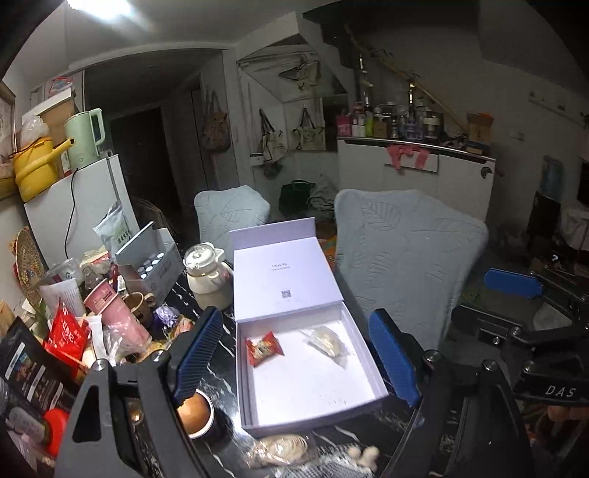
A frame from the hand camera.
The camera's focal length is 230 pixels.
- Report the point-to-point distance between pixel 214,95 and pixel 360,108. Measure in meters.
= 1.4
- Report the point-to-point distance between pixel 303,380 and pixel 447,152. Measure in meters.
= 1.4
- Report the point-to-point distance between pixel 223,172 and pixel 379,188. Measure in meters.
= 1.6
- Which one is closer up, pixel 379,188 or pixel 303,380?
= pixel 303,380
- Say the depth of pixel 360,108. Measure in meters.
= 1.5
